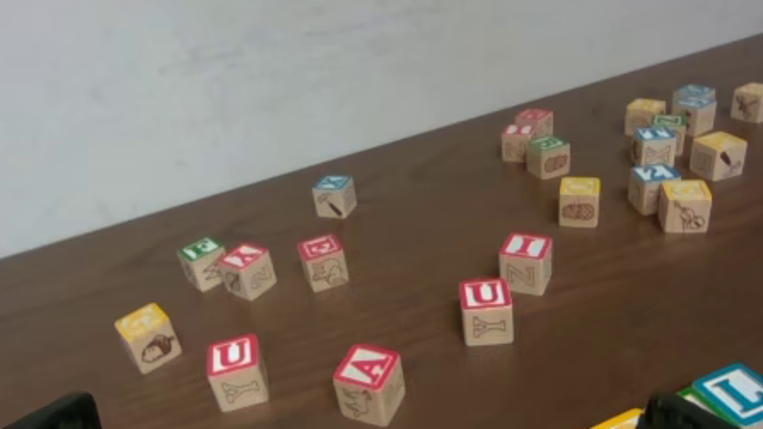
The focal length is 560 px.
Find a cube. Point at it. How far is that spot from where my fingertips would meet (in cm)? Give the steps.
Where the fingertips would meet: pixel (358, 425), depth ≈ 9.5 cm
Cube: pixel (369, 378), depth ≈ 29.7 cm
Forward = object depth - fingertip depth = 29.7 - 9.5 = 20.2 cm
Right of the fingertips ≈ 0.4 cm
Down from the fingertips ≈ 4.6 cm
Total distance = sqrt(forward^2 + right^2 + down^2) = sqrt(20.2^2 + 0.4^2 + 4.6^2) = 20.7 cm
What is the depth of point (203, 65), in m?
0.54
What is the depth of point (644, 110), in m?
0.56
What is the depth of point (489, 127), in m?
0.65
